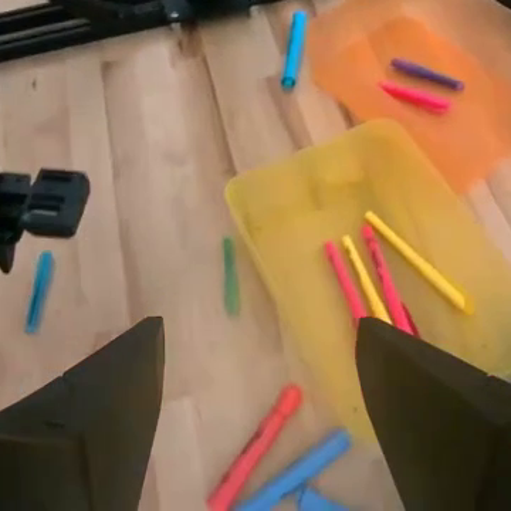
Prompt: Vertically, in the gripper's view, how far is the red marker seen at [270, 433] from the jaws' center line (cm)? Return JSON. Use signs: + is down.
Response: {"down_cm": 22.0}

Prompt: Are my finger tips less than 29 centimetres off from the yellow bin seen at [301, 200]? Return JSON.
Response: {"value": false}

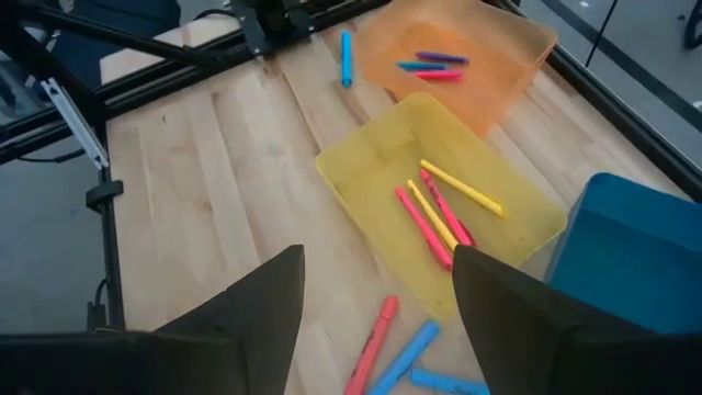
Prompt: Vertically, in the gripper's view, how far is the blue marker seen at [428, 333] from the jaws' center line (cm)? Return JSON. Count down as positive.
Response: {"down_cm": 22.4}

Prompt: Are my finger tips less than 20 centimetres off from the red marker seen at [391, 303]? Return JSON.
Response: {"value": false}

